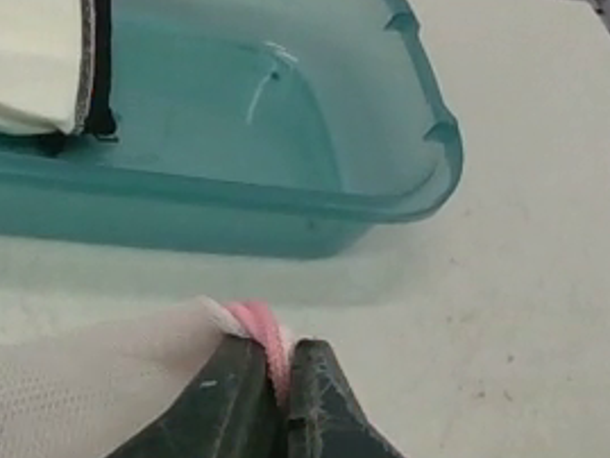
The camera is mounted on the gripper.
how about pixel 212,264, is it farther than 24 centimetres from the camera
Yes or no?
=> Yes.
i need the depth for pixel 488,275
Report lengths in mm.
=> Approximately 647 millimetres.
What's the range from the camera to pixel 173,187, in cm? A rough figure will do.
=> Around 47 centimetres.
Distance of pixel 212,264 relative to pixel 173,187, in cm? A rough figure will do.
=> About 10 centimetres.
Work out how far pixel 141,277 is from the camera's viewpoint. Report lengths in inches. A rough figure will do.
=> Pixel 141,277 sits about 21 inches away.
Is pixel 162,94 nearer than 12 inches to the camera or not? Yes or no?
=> No.
